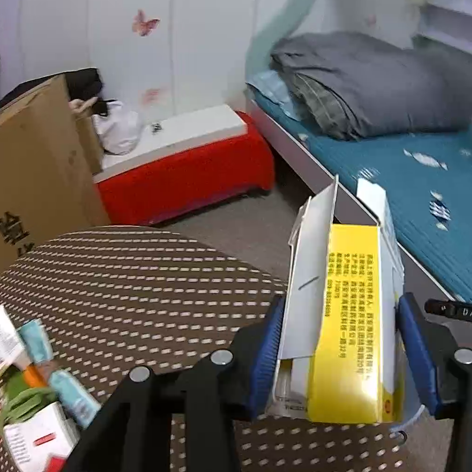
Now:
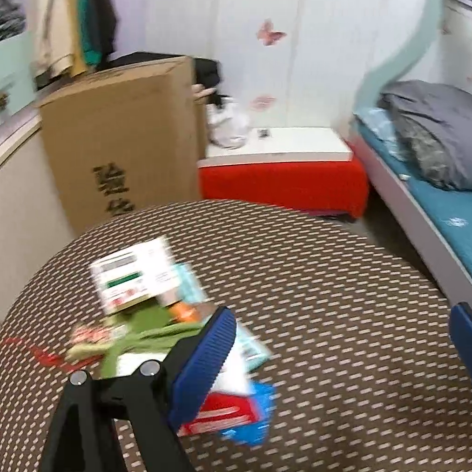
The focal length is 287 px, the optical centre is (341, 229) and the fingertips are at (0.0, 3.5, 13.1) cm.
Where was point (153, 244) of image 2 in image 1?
out of view
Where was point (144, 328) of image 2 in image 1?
[10, 398]
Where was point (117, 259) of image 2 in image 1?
out of view
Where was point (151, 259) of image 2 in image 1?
out of view
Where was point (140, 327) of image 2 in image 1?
[10, 398]
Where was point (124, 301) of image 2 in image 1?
out of view
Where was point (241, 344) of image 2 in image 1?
[76, 402]
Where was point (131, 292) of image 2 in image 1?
out of view
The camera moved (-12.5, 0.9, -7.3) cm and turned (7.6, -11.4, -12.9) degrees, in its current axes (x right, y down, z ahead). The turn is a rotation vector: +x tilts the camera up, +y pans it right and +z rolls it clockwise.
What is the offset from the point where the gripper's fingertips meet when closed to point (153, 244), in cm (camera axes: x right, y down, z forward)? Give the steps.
Same point in image 1: out of view, so can't triangulate
Estimated depth ≈ 22.2 cm
Right of the camera ≈ -17.2 cm
Down from the camera ≈ 1.4 cm
Offset = (right, down, depth) − fingertips = (-17.2, 1.4, 22.2) − (0.0, 3.5, 13.1) = (-17.2, -2.1, 9.1) cm
Would the fingertips close on that exact spot? no
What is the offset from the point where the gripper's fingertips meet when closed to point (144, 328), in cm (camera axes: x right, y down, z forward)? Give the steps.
Same point in image 1: (10, 398)
Lens distortion: too large to triangulate
Estimated depth ≈ 19.5 cm
Right of the camera ≈ -17.1 cm
Down from the camera ≈ 8.6 cm
Offset = (right, down, depth) − fingertips = (-17.1, 8.6, 19.5) − (0.0, 3.5, 13.1) = (-17.1, 5.1, 6.4) cm
Would the fingertips close on that exact spot? no
